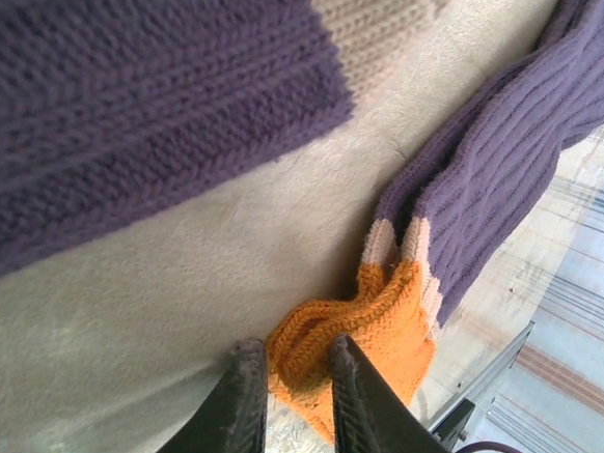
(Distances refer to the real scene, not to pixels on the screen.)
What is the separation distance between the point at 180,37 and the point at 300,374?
0.079m

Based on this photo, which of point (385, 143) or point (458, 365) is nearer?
point (385, 143)

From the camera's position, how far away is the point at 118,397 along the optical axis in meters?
0.073

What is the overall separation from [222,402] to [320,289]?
0.155 ft

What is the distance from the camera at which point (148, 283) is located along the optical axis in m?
0.066

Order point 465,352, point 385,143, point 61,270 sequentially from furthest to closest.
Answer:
point 465,352
point 385,143
point 61,270

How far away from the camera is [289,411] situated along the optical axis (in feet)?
0.409

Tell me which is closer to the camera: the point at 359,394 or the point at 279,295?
the point at 359,394

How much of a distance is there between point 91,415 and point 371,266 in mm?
66

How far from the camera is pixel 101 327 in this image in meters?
0.063

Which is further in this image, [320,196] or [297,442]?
[297,442]

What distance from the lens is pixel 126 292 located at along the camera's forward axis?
0.210 ft

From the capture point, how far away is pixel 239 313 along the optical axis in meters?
0.087

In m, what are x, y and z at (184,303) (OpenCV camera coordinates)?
(-0.022, 0.014, 0.074)

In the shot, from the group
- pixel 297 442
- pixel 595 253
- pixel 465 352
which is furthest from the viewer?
pixel 595 253

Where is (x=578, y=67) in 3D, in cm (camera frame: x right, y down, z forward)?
(9.8, -5.6, 14.4)

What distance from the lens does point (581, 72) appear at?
0.146 meters

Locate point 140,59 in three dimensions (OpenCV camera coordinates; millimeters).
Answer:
(-15, -16, 37)

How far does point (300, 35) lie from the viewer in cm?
4.4

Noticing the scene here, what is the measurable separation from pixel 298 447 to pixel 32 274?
0.399ft

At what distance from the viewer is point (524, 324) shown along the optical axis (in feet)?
1.518

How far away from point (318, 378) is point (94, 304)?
2.21 inches

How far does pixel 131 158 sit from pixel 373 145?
2.56 inches
